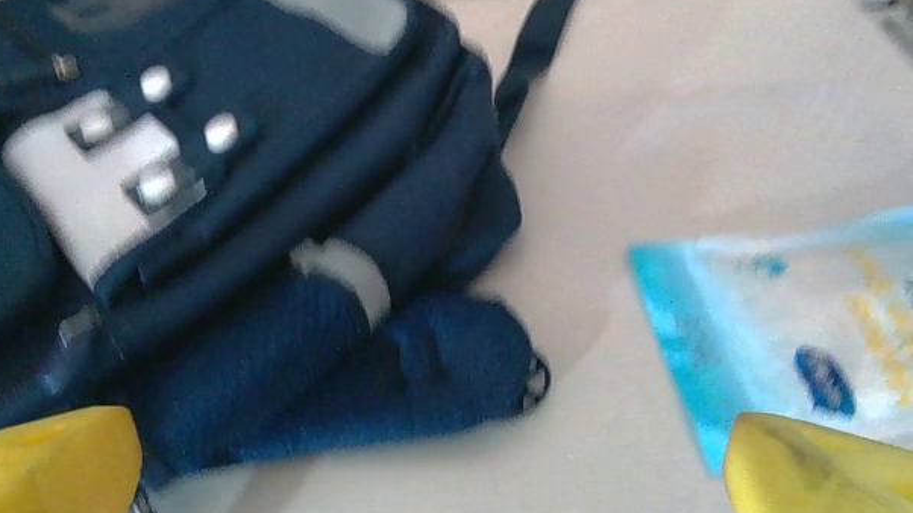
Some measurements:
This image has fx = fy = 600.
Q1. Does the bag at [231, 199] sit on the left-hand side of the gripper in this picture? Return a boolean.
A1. True

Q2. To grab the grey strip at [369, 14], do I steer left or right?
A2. Left.

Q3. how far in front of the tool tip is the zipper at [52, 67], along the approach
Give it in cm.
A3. About 22.3 cm.

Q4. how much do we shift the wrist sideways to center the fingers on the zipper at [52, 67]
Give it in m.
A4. Left 0.186 m.

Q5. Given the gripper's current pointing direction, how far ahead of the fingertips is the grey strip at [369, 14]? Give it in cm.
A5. About 22.1 cm.

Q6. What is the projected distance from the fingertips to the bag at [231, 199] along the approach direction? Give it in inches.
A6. About 5.1 in.

